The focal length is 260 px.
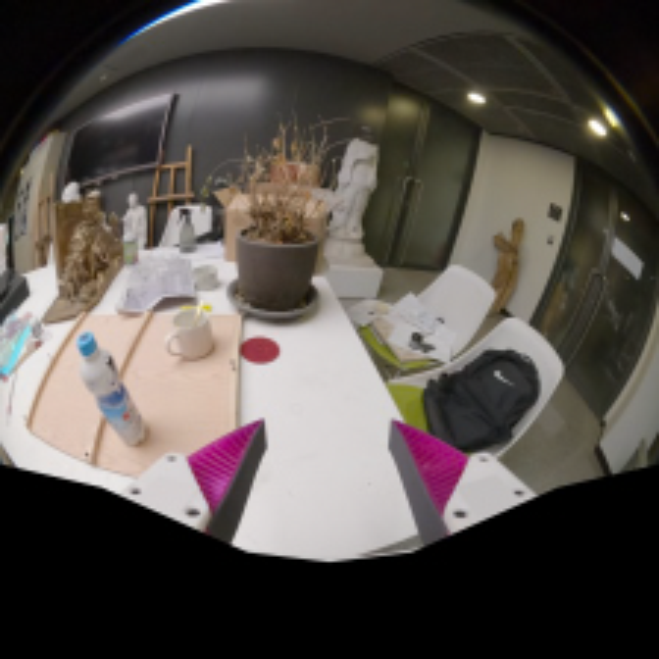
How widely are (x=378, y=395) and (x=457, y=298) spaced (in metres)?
1.004

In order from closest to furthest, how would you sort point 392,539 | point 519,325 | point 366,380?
1. point 392,539
2. point 366,380
3. point 519,325

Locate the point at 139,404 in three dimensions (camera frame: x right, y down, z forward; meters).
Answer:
(-0.359, 0.144, 0.365)

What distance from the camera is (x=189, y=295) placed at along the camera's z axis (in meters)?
0.653

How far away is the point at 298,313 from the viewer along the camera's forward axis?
0.660 m

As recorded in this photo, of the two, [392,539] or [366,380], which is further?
[366,380]

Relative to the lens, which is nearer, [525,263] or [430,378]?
[430,378]

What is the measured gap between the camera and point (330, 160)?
2.422 m

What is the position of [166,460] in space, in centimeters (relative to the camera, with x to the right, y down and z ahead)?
(-7.3, 5.9, 8.4)

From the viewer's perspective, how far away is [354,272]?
7.788ft

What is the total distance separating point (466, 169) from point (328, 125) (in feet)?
7.596

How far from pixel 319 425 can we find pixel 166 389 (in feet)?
0.994

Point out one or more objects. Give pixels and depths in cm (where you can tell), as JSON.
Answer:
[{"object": "plastic water bottle", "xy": [110, 389]}, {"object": "small red coaster", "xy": [260, 351], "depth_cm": 56.3}, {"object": "tan mat", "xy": [183, 398], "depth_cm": 40.9}, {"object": "white cup", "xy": [195, 339], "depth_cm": 47.3}, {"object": "black backpack", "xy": [483, 398], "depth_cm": 73.1}, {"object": "white table", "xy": [310, 413], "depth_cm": 45.2}]

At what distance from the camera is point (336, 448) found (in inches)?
15.62

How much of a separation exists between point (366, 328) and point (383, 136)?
266.0cm

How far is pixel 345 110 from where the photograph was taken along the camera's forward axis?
205.3 cm

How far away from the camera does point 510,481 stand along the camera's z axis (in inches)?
2.66

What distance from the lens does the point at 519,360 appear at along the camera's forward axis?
2.484 feet
